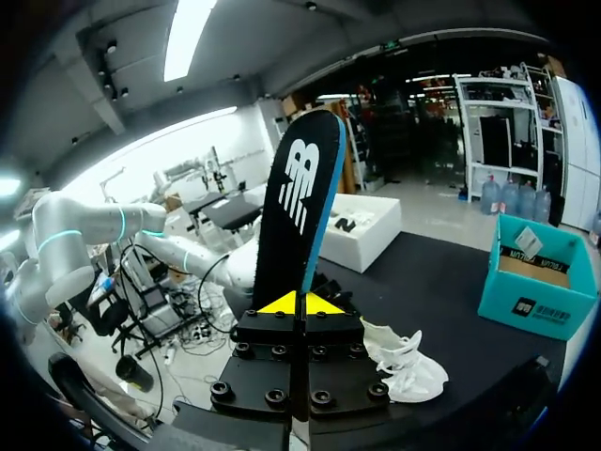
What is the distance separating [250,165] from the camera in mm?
4626

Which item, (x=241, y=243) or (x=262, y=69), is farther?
(x=262, y=69)

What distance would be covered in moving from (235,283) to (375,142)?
3.788 meters

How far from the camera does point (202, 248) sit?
1.745 ft

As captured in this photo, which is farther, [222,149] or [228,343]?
[222,149]

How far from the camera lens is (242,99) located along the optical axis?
425.3 centimetres

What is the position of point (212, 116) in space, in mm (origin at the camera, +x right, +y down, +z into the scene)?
(-2127, -2513, 3927)

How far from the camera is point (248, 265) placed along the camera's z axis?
43.3 centimetres

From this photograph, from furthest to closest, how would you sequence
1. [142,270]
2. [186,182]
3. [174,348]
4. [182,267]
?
[186,182], [142,270], [174,348], [182,267]

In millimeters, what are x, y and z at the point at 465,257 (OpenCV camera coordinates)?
(554, 124, 498)

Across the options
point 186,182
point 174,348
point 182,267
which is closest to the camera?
point 182,267

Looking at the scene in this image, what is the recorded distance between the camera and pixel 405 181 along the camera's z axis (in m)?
3.496

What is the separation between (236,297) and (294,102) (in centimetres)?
479.7

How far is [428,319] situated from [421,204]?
2644mm

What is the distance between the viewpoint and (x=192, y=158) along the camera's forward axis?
1.387 m

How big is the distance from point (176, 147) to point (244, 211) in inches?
135.72

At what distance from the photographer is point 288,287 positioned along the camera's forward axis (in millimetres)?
123

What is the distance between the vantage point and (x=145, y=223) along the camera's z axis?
1.530ft

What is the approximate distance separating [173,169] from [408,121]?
4.015 metres

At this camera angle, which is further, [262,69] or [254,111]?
[254,111]

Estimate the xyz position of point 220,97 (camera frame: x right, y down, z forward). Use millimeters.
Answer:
(-2011, -3057, 3909)

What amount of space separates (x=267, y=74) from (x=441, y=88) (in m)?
4.060

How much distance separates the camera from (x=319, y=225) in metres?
0.108
